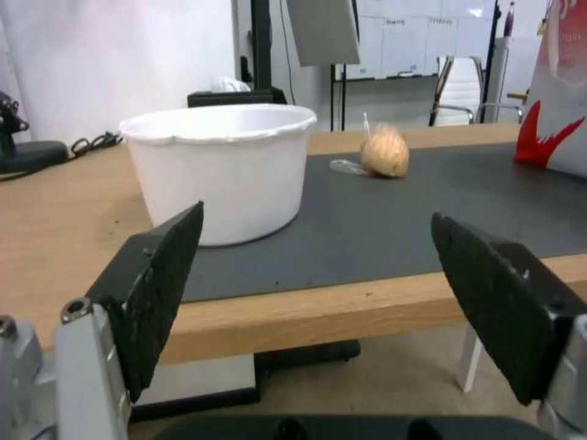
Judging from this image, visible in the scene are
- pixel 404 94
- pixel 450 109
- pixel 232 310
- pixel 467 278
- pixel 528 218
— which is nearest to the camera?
pixel 467 278

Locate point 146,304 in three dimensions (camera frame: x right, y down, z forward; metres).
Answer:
(-0.040, 0.017, 0.081)

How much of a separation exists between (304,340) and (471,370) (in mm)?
1165

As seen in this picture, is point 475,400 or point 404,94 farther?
point 404,94

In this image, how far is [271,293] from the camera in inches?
9.79

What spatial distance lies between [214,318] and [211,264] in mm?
62

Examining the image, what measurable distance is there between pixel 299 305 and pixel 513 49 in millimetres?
3568

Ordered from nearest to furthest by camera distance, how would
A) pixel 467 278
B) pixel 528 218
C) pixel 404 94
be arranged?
pixel 467 278 < pixel 528 218 < pixel 404 94

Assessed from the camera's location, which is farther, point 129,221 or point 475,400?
point 475,400

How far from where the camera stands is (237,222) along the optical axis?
0.299 meters

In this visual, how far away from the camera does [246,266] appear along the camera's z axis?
0.279m

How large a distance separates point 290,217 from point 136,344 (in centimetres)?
27.4

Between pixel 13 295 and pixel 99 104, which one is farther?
pixel 99 104

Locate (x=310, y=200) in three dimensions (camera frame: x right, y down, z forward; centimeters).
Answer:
(2.5, -2.1, 41.3)

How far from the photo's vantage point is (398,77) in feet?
9.290

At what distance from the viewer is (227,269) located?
0.276 metres

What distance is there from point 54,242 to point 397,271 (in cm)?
37.5

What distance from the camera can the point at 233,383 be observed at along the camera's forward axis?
108.9 cm

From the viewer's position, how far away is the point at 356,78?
277.9 centimetres

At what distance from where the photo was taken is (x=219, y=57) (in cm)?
78.5

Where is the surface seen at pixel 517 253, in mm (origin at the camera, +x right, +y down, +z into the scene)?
(67, 8, 87)

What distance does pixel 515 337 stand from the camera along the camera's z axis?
0.080 meters

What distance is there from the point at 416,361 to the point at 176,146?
1285mm
